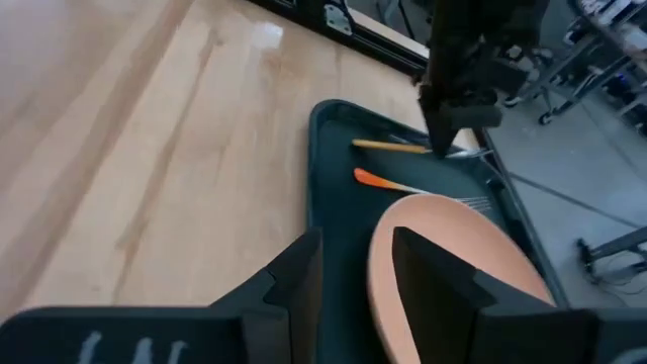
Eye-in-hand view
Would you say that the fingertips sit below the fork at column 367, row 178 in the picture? yep
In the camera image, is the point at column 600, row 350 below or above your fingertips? below
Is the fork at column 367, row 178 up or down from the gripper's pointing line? down
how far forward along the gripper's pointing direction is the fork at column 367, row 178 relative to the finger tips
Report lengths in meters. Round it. approximately 0.28 m
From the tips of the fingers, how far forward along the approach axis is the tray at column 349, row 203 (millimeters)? approximately 237 mm
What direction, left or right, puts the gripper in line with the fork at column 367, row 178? right
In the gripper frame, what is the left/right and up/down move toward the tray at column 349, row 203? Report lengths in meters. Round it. right 0.02 m / down 0.09 m
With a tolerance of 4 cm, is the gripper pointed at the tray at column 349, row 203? nope
